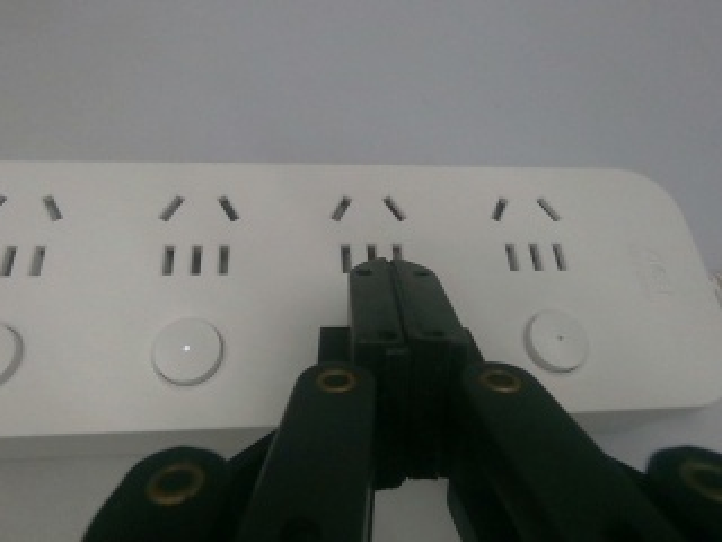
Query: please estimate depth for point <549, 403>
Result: Approximately 0.065 m
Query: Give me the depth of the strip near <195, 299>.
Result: Approximately 0.110 m
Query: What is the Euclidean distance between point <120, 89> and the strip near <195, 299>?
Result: Approximately 0.106 m
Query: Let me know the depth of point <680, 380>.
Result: Approximately 0.118 m
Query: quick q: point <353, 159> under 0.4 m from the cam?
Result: Yes
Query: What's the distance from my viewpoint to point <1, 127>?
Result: Approximately 0.157 m
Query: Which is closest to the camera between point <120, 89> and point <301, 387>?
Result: Point <301, 387>
